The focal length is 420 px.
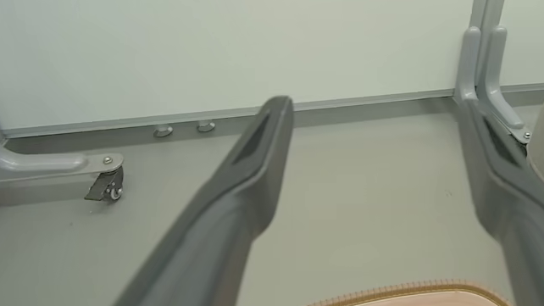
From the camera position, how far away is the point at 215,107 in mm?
892

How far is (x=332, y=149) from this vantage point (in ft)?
2.928

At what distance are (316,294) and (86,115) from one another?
0.558m

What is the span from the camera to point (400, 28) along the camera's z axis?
2.649ft

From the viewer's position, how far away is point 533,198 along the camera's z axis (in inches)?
2.76

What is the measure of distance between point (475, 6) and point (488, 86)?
196mm

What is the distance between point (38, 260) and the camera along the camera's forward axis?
752 mm

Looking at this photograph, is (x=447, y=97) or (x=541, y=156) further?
(x=447, y=97)

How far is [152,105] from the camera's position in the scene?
2.881 feet

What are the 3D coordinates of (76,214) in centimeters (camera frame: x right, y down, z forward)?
(-33.1, 10.2, 82.0)

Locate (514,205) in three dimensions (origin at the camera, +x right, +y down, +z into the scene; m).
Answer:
(0.045, 0.010, 0.072)

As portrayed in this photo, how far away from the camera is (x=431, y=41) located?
83.1cm

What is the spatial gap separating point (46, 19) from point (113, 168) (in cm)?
27.6

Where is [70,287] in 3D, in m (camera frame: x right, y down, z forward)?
(-0.289, 0.194, 0.709)

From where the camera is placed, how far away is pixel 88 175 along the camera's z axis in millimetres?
816

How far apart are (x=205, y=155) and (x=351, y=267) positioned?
396 mm

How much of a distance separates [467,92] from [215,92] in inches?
21.66

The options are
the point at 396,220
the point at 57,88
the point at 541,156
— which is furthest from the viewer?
the point at 57,88

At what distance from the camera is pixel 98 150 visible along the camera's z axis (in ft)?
3.136

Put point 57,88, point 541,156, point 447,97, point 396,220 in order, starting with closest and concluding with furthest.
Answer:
1. point 541,156
2. point 396,220
3. point 57,88
4. point 447,97

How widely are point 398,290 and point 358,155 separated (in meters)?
0.439

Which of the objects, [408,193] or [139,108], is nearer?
[408,193]

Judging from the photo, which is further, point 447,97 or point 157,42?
point 447,97
